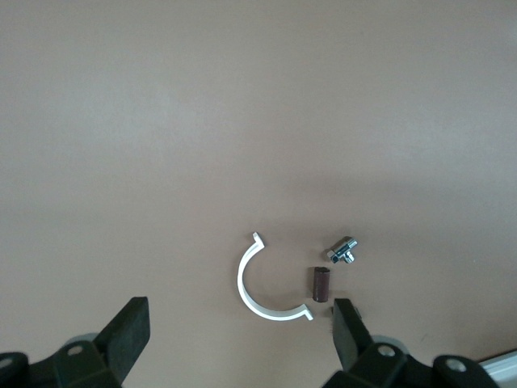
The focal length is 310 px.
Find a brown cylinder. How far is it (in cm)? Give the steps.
Pixel: (321, 272)
Edges: (320, 302), (322, 267)
Apparent size = sqrt((322 - 320)^2 + (302 - 267)^2) = 35 px
True size: about 6.6 cm
Depth = focal length * true size / apparent size = 310 * 6.6 / 35 = 58.5 cm
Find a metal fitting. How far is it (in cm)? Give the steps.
Pixel: (340, 252)
Edges: (332, 262), (356, 242)
Apparent size = sqrt((356 - 332)^2 + (262 - 242)^2) = 31 px
True size: about 5.7 cm
Depth = focal length * true size / apparent size = 310 * 5.7 / 31 = 57.0 cm
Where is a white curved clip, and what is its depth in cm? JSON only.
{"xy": [270, 314], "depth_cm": 59.8}
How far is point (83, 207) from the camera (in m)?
0.575
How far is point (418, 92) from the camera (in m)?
0.561
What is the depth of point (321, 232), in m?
0.596
